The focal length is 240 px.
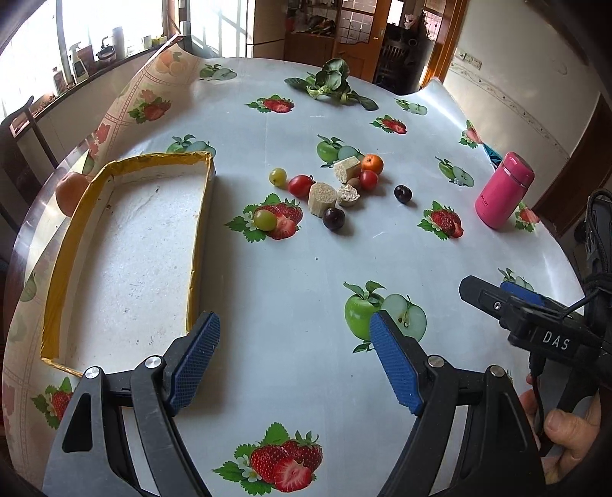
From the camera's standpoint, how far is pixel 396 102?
50.4cm

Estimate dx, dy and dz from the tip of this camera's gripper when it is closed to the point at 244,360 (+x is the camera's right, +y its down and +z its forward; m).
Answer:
(-0.045, 0.064, 0.062)

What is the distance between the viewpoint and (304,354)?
0.655 ft

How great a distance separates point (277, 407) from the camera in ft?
0.557

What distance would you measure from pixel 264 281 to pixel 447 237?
26.0 centimetres

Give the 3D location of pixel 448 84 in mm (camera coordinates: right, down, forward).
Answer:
(1295, -1403, 1292)

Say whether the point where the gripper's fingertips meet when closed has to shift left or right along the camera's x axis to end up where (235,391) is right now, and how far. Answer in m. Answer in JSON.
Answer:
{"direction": "left", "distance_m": 0.051}

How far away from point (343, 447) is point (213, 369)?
136 mm

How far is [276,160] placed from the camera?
0.343 m

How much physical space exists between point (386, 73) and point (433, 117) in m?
2.590

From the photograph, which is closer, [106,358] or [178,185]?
[106,358]

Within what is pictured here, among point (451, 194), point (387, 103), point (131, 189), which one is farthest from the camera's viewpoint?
point (387, 103)

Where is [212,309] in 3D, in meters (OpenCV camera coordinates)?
(-0.081, 0.057, 0.218)

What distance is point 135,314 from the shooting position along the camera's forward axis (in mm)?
201

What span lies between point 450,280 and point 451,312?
0.044 meters

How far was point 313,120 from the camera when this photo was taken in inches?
15.45

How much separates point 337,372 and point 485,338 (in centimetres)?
19.6

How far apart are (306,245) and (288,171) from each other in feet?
0.428

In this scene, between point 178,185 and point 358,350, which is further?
point 178,185

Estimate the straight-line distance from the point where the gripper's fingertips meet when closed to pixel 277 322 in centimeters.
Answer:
9.3

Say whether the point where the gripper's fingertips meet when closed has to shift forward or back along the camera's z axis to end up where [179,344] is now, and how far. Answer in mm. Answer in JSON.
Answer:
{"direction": "back", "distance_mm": 45}

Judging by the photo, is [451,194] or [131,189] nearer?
[131,189]

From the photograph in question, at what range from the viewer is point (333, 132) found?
1.265 ft

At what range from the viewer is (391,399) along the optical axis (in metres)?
0.173

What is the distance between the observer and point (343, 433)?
0.512 ft

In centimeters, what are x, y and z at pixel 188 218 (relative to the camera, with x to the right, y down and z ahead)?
(-13.3, -4.1, 27.3)

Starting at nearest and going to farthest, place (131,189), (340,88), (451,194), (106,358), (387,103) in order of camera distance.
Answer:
1. (106,358)
2. (131,189)
3. (451,194)
4. (340,88)
5. (387,103)
